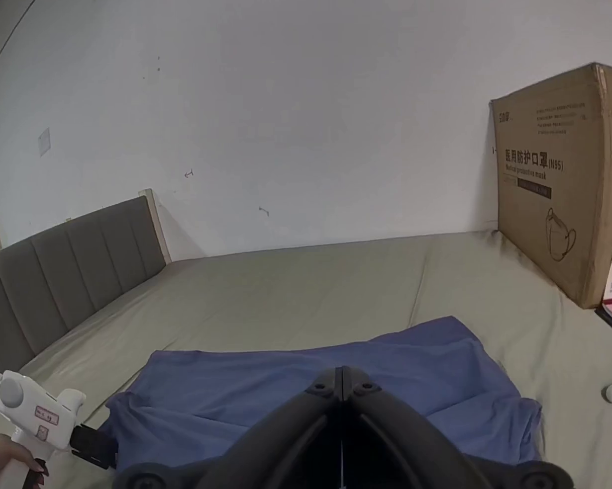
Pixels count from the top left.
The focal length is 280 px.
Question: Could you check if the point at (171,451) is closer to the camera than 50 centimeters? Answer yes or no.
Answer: Yes

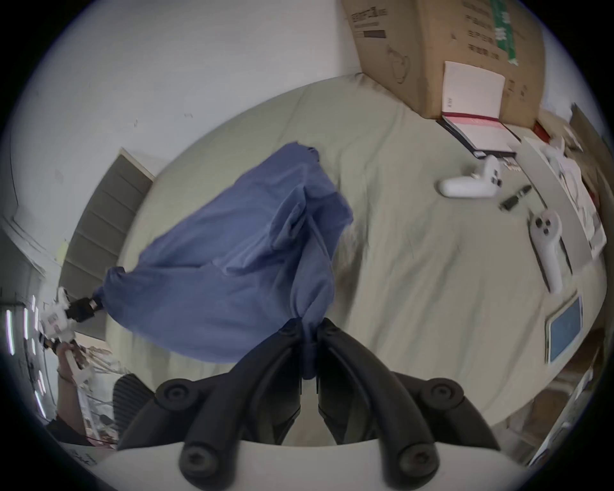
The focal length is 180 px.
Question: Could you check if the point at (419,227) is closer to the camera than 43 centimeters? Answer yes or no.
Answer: Yes

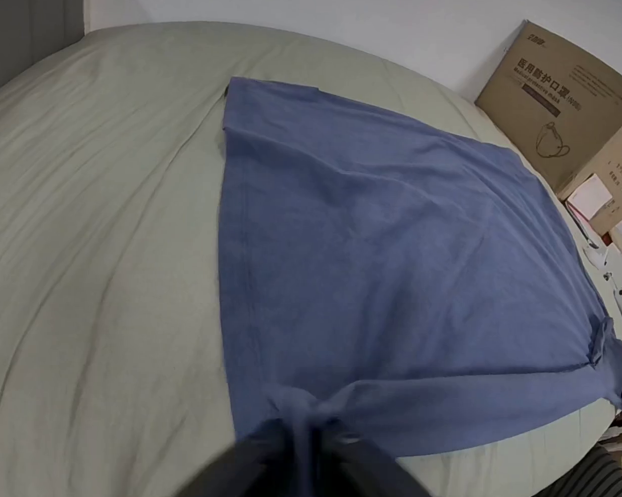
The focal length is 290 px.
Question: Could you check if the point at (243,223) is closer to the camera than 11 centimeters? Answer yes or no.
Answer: No

